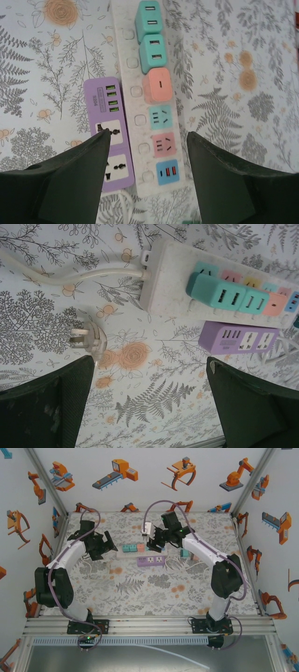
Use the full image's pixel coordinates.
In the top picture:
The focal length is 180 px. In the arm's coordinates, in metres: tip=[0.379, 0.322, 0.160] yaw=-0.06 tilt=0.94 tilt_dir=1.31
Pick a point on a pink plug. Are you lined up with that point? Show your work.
Pink plug: pixel (157, 85)
Where the gripper would land if lowered vertically: (127, 128)
Offset right in the image ~ 0.031 m
Offset up in the image ~ 0.055 m
Image right, in the arm's axes = (cos(yaw), sin(yaw)) = (cos(-0.06), sin(-0.06)) = (0.998, -0.060)
Image up, in the arm's axes = (-sin(yaw), cos(yaw)) = (0.060, 0.998)
Move = offset right * image right + offset up * image up = 0.031 * (0.998, -0.060) + 0.055 * (0.060, 0.998) = (0.034, 0.053) m
Goal = tip + move = (0.379, 0.322) + (0.034, 0.053) = (0.413, 0.375) m
Distance to move = sqrt(0.034**2 + 0.053**2) = 0.063 m
Lined up (within 0.02 m)? 0.063 >= 0.02, so no
